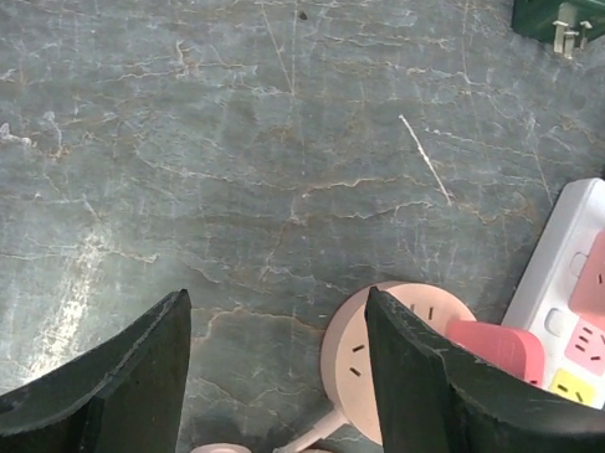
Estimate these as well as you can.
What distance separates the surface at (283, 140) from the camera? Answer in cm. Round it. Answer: 34
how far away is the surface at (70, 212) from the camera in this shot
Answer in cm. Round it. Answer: 31
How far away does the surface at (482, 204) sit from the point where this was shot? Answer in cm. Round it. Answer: 38
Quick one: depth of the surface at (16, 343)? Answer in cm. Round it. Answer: 29
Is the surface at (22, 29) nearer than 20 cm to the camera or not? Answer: Nope
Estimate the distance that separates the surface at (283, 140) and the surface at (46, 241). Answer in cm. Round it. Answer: 15
